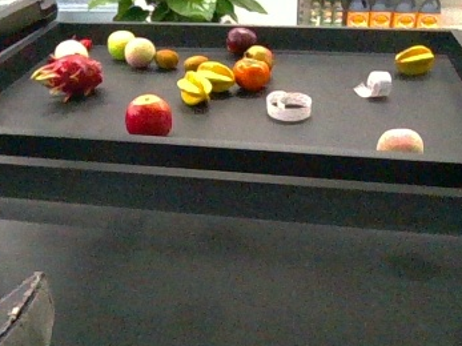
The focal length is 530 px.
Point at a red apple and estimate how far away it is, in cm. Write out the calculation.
Position in the image: (148, 113)
Opposite edges: (125, 115), (171, 115)
Apparent span = 171 - 125 = 46 px
Actual span ≈ 8.9 cm
Distance = focal length * actual span / apparent span = 530 * 8.9 / 46 = 102.5 cm
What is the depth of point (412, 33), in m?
1.48
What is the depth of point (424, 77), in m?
1.35
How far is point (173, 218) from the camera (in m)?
0.84
